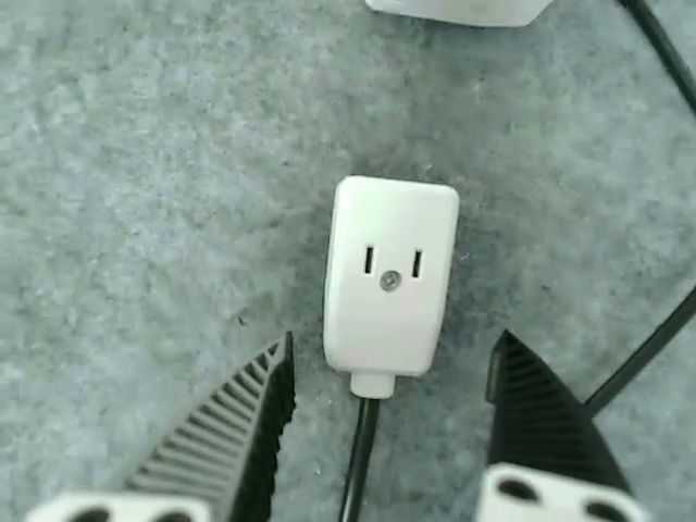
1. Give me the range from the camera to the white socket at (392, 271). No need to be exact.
12 centimetres
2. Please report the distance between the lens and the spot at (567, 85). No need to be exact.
15 centimetres
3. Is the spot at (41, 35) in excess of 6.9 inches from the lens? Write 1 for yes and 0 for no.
0
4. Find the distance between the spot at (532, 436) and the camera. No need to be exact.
9 centimetres
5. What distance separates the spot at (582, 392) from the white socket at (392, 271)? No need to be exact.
8 centimetres
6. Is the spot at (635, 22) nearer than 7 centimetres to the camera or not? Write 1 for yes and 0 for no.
0
